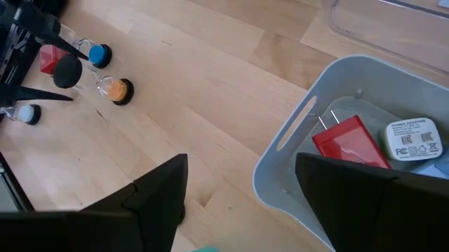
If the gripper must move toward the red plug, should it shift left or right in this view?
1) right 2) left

1)

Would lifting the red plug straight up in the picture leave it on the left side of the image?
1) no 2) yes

1)

